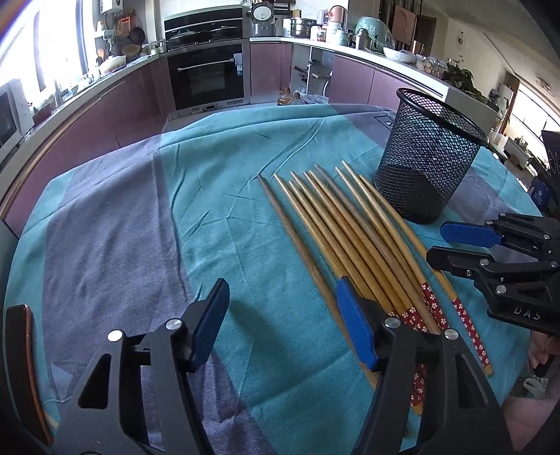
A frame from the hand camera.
What is the range offset of the surface at [225, 79] behind the surface at [322, 64], in centimetres? Just the number.
50

What is the range offset of the surface at [180, 107] behind the surface at [321, 80], in centimetres? Just the number.
45

What is the range offset of the surface at [218, 138] behind the surface at [341, 345], in centimetres? Just the number.
10

What's the 3D distance the surface at [321, 80] to the surface at [180, 107], in centimetres? Just the number.
145

What's the camera depth reading for the surface at [163, 352], in centimetres? Just the number.
6

